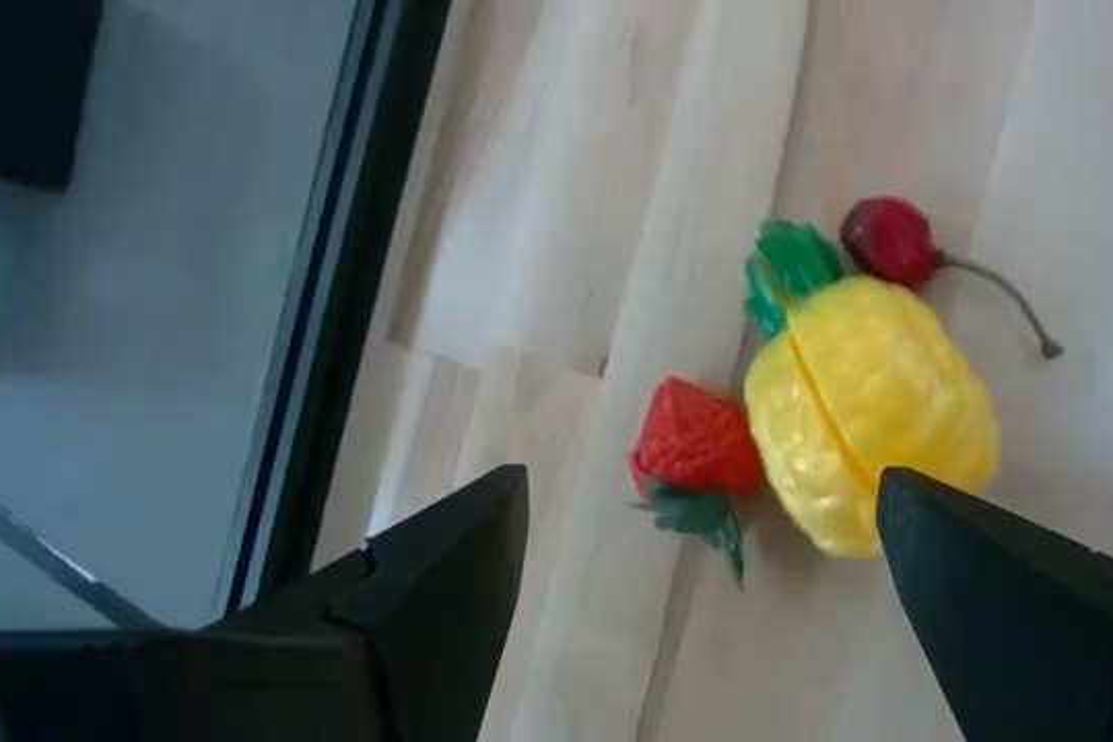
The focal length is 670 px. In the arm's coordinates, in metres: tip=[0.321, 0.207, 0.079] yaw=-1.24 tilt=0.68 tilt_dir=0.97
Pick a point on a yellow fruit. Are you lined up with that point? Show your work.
Yellow fruit: pixel (866, 392)
Spot straight below the gripper: (766, 496)
Error right in the picture ≈ 0.024 m
Error up in the picture ≈ 0.019 m
Picture right, in the arm's axes = (cos(yaw), sin(yaw)) = (cos(-1.24), sin(-1.24)) = (0.325, -0.946)
Picture up, in the arm's axes = (-sin(yaw), cos(yaw)) = (0.946, 0.325)
Move = error right * picture right + error up * picture up = 0.024 * (0.325, -0.946) + 0.019 * (0.946, 0.325) = (0.026, -0.017) m
New position = tip + move = (0.321, 0.207) + (0.026, -0.017) = (0.347, 0.190) m
Distance to move = sqrt(0.026^2 + (-0.017)^2) = 0.031 m
Lined up (within 0.02 m)? 0.031 >= 0.02, so no
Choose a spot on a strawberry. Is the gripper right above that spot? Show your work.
Strawberry: pixel (695, 464)
Spot straight below the gripper: (766, 496)
Error right in the picture ≈ -0.019 m
Error up in the picture ≈ 0.007 m
Picture right, in the arm's axes = (cos(yaw), sin(yaw)) = (cos(-1.24), sin(-1.24)) = (0.325, -0.946)
Picture up, in the arm's axes = (-sin(yaw), cos(yaw)) = (0.946, 0.325)
Move = error right * picture right + error up * picture up = -0.019 * (0.325, -0.946) + 0.007 * (0.946, 0.325) = (0.000, 0.020) m
New position = tip + move = (0.321, 0.207) + (0.000, 0.020) = (0.321, 0.227) m
Distance to move = sqrt(0.000^2 + 0.020^2) = 0.02000 m
Lined up (within 0.02 m)? 0.02000 >= 0.02, so no
